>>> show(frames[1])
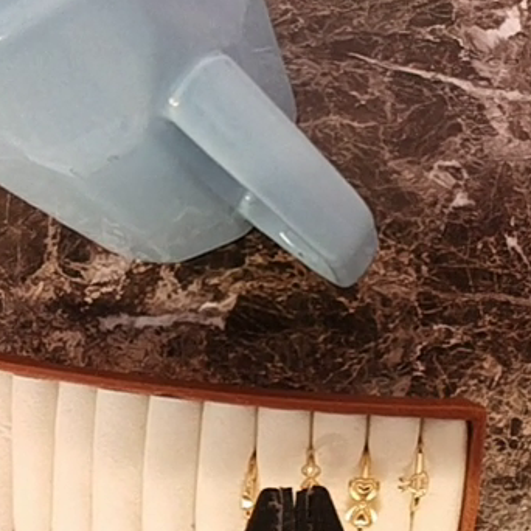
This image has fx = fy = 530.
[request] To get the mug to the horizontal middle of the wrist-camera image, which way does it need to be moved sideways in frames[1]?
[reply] Right
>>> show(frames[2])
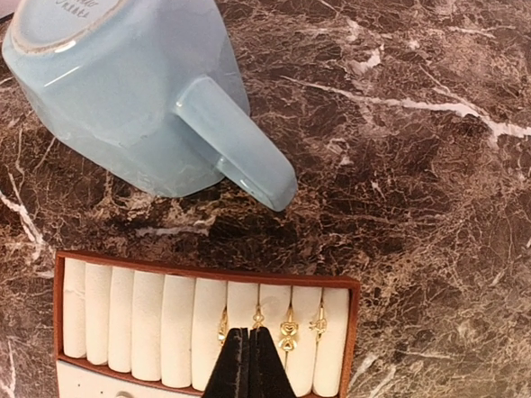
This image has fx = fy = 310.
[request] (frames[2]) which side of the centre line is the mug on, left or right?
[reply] Left
